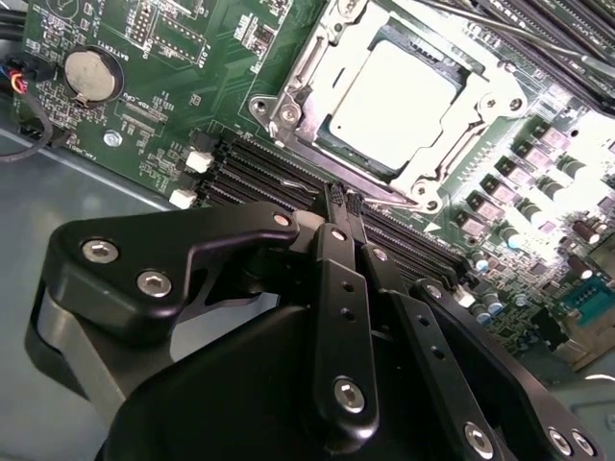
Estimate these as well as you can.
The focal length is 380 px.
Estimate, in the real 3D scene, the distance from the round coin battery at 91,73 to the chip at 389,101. ~122 mm
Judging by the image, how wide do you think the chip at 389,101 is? It measures about 43 mm.
